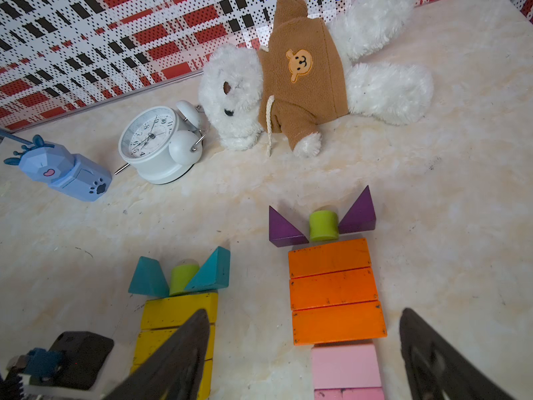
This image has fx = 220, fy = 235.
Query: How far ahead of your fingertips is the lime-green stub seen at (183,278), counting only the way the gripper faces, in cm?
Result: 14.1 centimeters
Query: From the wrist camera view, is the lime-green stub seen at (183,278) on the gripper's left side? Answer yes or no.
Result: Yes
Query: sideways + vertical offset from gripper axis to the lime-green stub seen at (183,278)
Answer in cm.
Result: Left: 14.6 centimeters, then down: 11.9 centimeters
